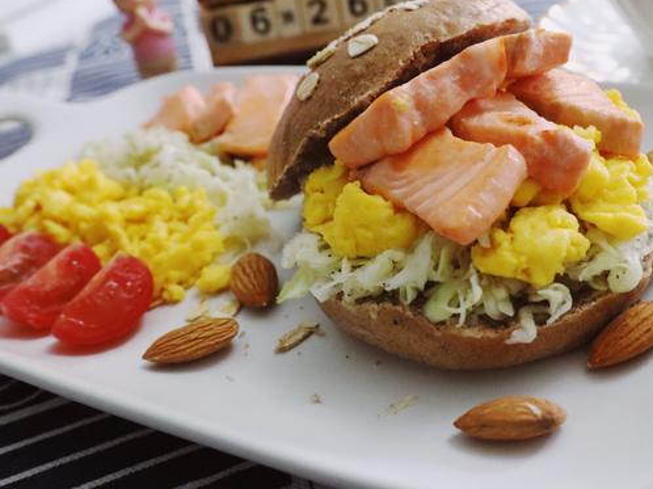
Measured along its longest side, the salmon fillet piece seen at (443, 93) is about 6 cm.
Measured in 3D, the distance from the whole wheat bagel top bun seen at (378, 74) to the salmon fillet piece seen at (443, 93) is 2 cm.
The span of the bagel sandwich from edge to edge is 10 cm.
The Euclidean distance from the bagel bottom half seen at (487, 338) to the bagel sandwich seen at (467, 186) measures 3 cm.
